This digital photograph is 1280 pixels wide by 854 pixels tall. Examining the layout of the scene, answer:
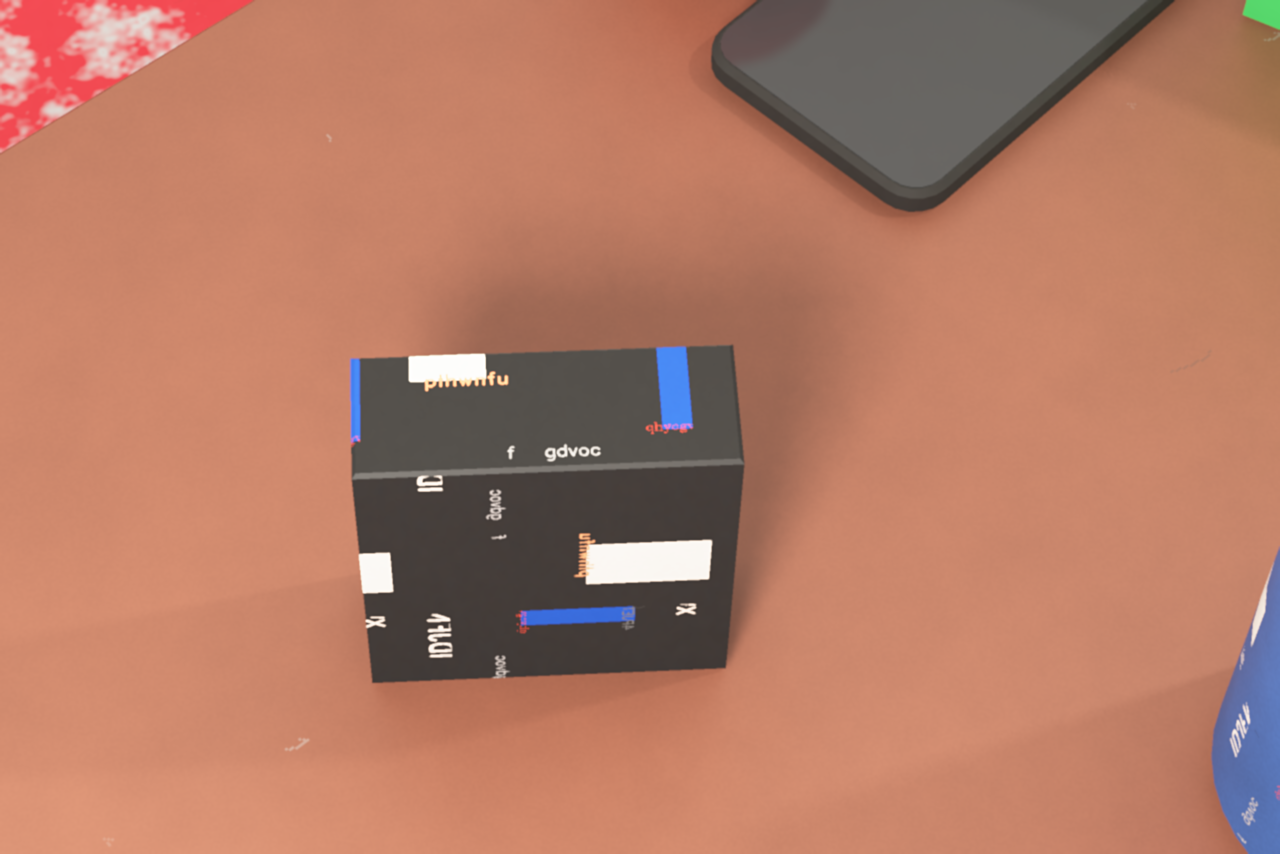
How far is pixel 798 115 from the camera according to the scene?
2.373 feet

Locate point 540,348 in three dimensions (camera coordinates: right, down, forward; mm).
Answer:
(-23, -18, 694)

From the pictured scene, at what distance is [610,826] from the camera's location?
24.67 inches

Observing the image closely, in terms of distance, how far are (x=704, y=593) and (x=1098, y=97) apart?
0.190 metres

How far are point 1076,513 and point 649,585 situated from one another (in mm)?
109

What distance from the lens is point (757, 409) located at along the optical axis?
26.99 inches

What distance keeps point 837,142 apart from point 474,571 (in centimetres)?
16.6

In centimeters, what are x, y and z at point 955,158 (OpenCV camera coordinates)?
(7.4, -6.3, 71.7)

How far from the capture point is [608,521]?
0.596 metres

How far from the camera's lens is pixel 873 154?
0.717m

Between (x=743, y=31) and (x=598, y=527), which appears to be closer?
(x=598, y=527)

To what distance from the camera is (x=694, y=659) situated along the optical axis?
0.643 metres

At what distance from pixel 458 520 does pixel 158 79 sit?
19.3 cm

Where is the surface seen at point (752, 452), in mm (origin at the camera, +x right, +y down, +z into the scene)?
(25, 6, 679)

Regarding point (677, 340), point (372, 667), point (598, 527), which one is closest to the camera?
point (598, 527)

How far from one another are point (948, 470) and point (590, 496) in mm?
118

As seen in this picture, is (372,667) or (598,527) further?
(372,667)

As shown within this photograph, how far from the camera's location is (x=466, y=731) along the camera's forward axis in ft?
2.094

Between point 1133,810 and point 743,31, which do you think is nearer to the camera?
point 1133,810

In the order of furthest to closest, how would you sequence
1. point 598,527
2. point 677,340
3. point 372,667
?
point 677,340, point 372,667, point 598,527

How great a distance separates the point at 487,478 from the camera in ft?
1.906

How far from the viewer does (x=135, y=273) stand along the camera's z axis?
70.3cm

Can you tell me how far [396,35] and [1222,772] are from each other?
0.892 ft
